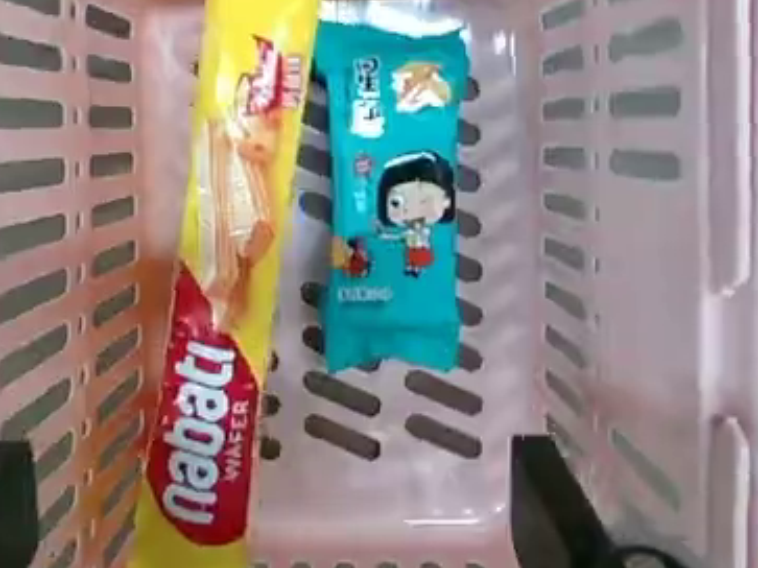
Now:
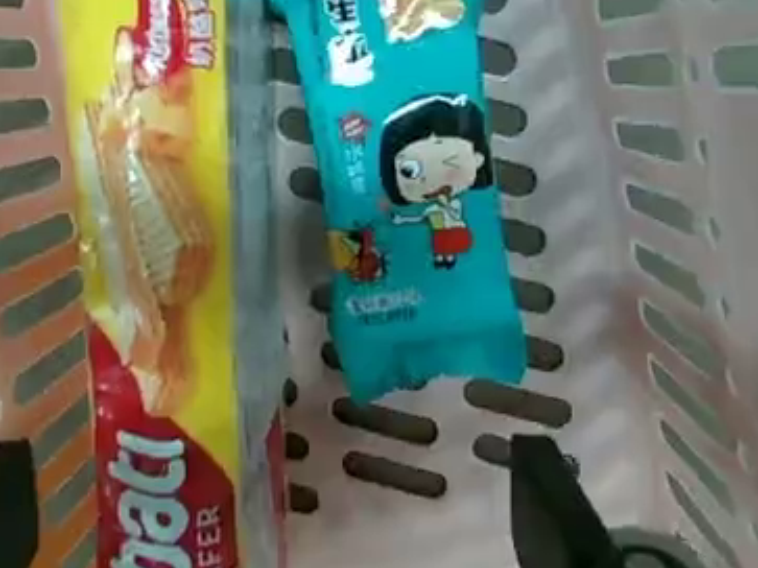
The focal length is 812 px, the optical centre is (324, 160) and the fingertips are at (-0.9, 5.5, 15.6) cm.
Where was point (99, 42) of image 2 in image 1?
[227, 81]
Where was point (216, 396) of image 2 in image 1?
[260, 326]
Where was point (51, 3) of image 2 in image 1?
[144, 37]
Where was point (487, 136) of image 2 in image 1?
[454, 186]
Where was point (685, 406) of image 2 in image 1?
[564, 396]
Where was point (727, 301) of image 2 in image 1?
[599, 316]
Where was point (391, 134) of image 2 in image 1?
[388, 175]
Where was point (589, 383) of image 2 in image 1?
[498, 384]
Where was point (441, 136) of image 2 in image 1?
[423, 182]
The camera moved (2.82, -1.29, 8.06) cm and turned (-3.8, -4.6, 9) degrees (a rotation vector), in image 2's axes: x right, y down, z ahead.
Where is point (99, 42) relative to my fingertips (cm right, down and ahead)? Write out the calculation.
Match in image 1: (227, 81)
Lens distortion: small
Corrected for the turn = (227, 81) rotated by (3.8, 4.6, -9) degrees = (276, 38)
Shift in x = 276 − 99 = 177 px
Pixels from centre = 276 − 324 = -48 px
Depth = (focal length × move right − pixels from centre × move ahead) / shift = (812 × 2.82 − (-48) × 8.06) / 177 = (2289.84 − (-386.88)) / 177 = 2676.72 / 177 = 15.1 cm
Right of the camera = (x − centre x) × depth / focal length = (99 − 324) × 15.1 / 812 = -4.2 cm
Down from the camera = (y − centre y) × depth / focal length = (42 − 160) × 15.1 / 812 = -2.2 cm
Offset = (right, down, depth) − fingertips = (-4.2, -2.2, 15.1) − (-0.9, 5.5, 15.6) = (-3.3, -7.7, -0.5) cm
If I closed now, would that point be between the fingertips? no
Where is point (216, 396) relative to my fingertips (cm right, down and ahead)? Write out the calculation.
Match in image 1: (260, 326)
Lens distortion: small
Corrected for the turn = (260, 326) rotated by (3.8, 4.6, -9) degrees = (348, 273)
Shift in x = 348 − 216 = 132 px
Pixels from centre = 348 − 324 = 24 px
Depth = (focal length × move right − pixels from centre × move ahead) / shift = (812 × 2.82 − 24 × 8.06) / 132 = (2289.84 − 193.44) / 132 = 2096.4 / 132 = 15.9 cm
Right of the camera = (x − centre x) × depth / focal length = (216 − 324) × 15.9 / 812 = -2.1 cm
Down from the camera = (y − centre y) × depth / focal length = (396 − 160) × 15.9 / 812 = 4.6 cm
Offset = (right, down, depth) − fingertips = (-2.1, 4.6, 15.9) − (-0.9, 5.5, 15.6) = (-1.2, -0.9, 0.3) cm
If I closed now, would that point be between the fingertips? yes
